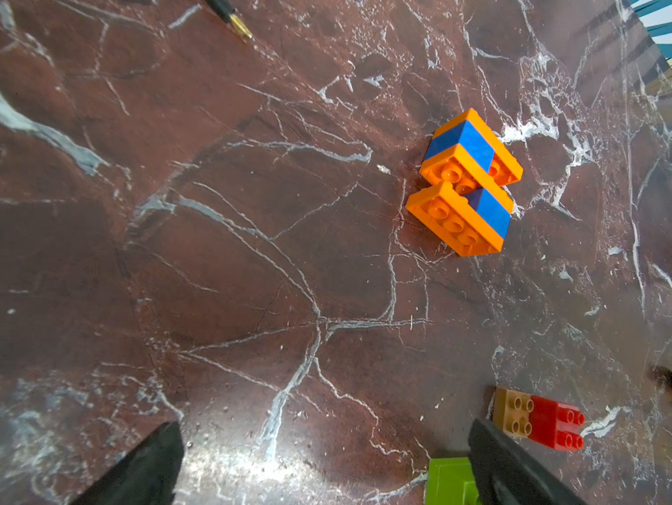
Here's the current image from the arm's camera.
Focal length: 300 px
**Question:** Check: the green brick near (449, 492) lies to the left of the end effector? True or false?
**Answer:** False

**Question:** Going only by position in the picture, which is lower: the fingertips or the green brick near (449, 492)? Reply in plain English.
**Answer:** The green brick near (449, 492) is lower in the picture.

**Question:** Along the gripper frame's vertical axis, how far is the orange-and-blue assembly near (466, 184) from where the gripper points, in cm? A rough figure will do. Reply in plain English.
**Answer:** The gripper's vertical error to the orange-and-blue assembly near (466, 184), expressed in its own frame, is 4 cm up.

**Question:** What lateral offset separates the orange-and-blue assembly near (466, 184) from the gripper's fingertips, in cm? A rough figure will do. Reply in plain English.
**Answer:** The TCP must translate sideways to align with the orange-and-blue assembly near (466, 184), by 10 cm right.

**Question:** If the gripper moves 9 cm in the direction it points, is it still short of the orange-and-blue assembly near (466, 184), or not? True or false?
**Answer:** True

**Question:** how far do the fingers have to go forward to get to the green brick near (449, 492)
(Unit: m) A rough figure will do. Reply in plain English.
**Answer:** Along the tool axis, the green brick near (449, 492) sits beyond the tool tip by 0.04 m.

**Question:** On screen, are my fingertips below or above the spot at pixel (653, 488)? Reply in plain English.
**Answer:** The fingertips appear above the spot at pixel (653, 488) in the shot.

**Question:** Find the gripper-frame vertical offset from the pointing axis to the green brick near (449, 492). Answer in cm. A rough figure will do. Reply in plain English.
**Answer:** In the gripper's own frame, the vertical correction needed to align with the green brick near (449, 492) is 11 cm down.

